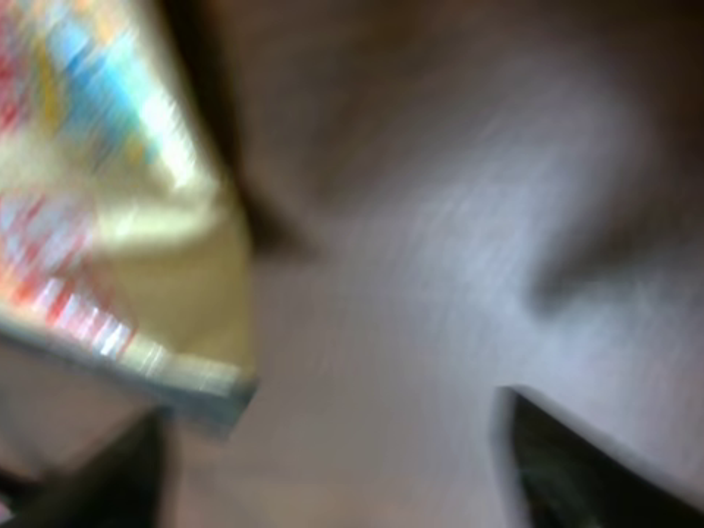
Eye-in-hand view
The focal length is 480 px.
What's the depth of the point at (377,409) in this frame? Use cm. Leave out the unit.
14.9
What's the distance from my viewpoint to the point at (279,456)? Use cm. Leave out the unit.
19.6
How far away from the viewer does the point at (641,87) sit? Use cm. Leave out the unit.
7.4
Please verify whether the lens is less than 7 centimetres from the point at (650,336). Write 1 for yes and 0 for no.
0
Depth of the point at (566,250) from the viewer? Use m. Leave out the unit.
0.094
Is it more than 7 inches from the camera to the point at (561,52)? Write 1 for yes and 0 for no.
0
